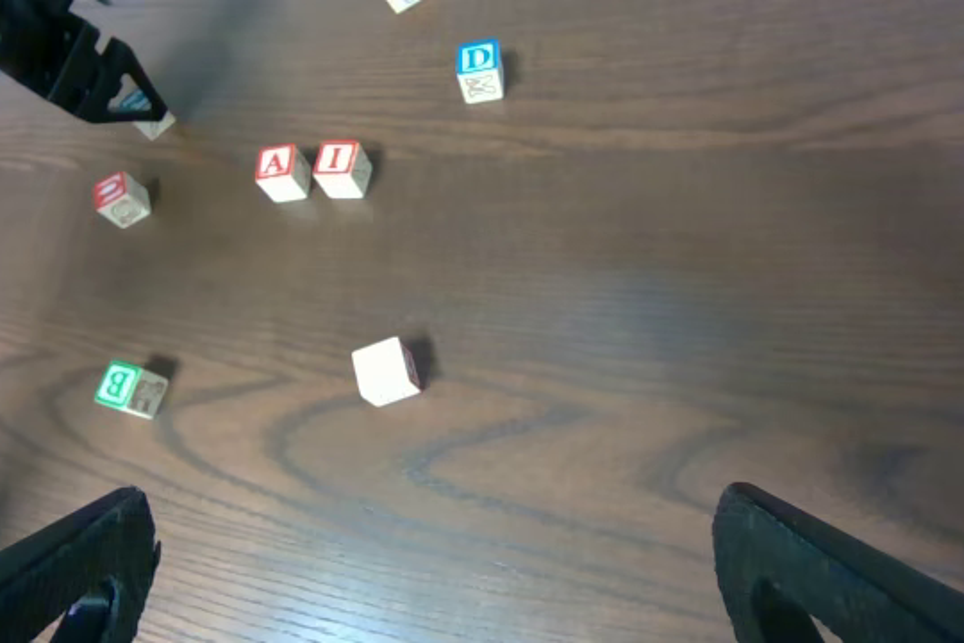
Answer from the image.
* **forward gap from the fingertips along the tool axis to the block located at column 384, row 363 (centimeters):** 23
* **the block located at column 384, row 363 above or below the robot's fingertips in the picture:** above
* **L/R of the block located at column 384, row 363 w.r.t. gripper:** left
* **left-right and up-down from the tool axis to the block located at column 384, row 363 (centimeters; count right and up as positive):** -3, -10
